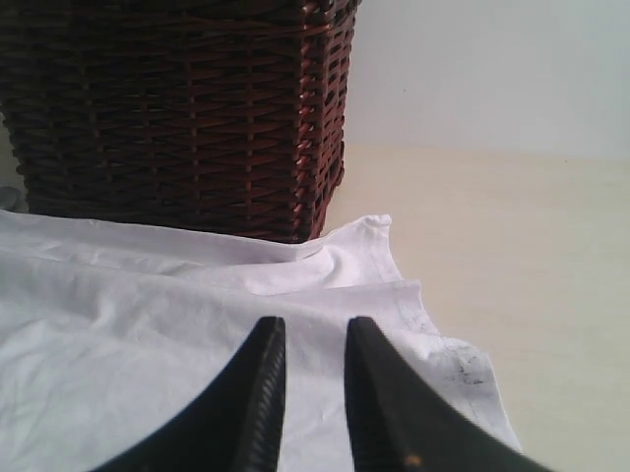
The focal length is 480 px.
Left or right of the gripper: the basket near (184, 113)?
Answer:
Left
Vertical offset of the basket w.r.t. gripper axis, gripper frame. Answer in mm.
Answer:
Up 20 millimeters
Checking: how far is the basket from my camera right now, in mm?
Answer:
358 millimeters
